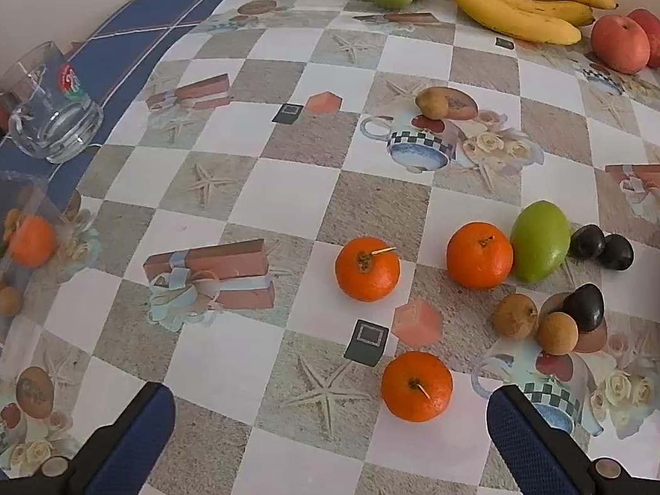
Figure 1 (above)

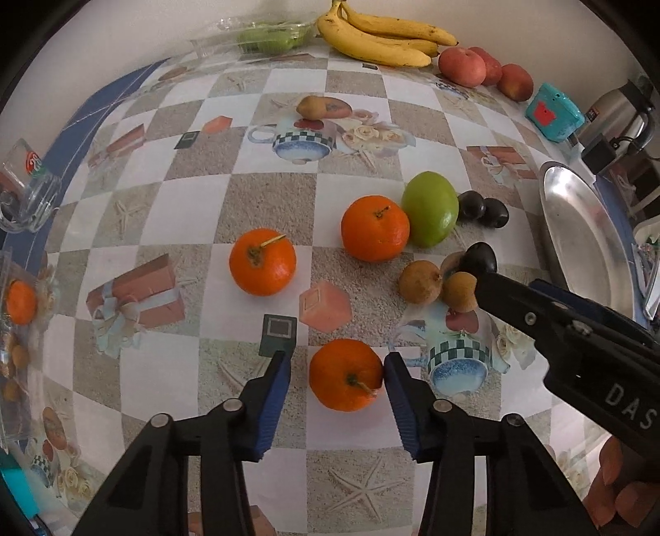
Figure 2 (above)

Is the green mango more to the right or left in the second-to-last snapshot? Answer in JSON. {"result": "right"}
